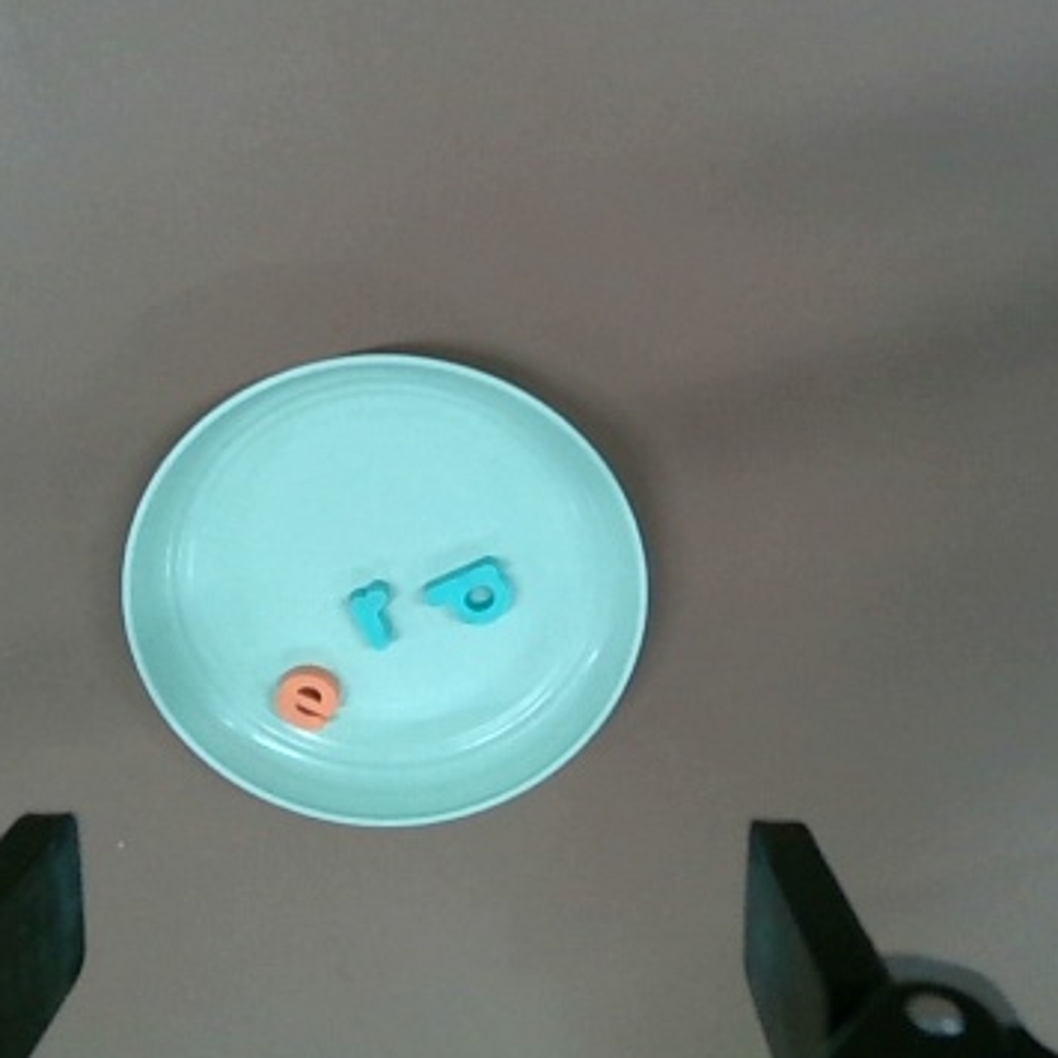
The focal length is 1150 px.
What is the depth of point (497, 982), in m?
0.53
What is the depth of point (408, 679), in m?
0.47
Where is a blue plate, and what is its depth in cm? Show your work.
Pixel: (384, 521)
Edge pixels: (126, 589), (646, 589)
Apparent size = 646 - 126 = 520 px
True size ≈ 19.8 cm
Distance from the camera = focal length × true size / apparent size = 1150 × 19.8 / 520 = 43.8 cm
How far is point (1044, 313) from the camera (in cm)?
43.7
